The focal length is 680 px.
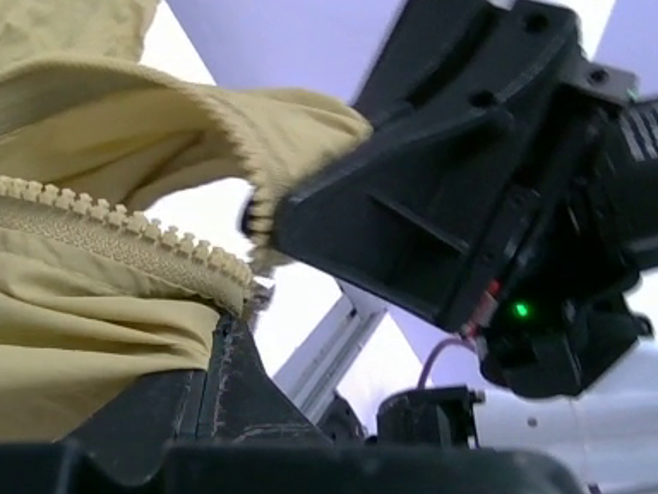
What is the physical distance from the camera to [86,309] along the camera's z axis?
0.430 ft

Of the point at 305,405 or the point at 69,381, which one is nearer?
the point at 69,381

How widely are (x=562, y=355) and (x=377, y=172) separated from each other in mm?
182

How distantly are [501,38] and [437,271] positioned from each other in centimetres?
7.4

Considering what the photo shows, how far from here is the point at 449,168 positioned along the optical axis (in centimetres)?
21.0

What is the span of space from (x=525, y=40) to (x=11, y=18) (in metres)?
0.412

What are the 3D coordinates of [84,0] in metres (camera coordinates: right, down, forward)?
(-0.213, -0.216, 0.568)

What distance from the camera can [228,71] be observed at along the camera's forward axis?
0.764 metres

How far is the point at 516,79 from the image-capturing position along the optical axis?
0.204 m

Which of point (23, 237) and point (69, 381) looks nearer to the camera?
point (69, 381)

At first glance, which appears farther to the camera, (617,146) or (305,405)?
(305,405)

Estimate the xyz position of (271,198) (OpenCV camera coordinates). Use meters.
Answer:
(-0.014, -0.011, 0.158)

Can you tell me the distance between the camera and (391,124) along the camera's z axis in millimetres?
196

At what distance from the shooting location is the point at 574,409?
45.6 cm

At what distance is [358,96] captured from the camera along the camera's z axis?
0.693 feet

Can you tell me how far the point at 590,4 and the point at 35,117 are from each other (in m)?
0.187

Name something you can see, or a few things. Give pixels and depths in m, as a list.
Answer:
- zipper (29, 203): 0.138 m

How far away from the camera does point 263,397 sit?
96 millimetres
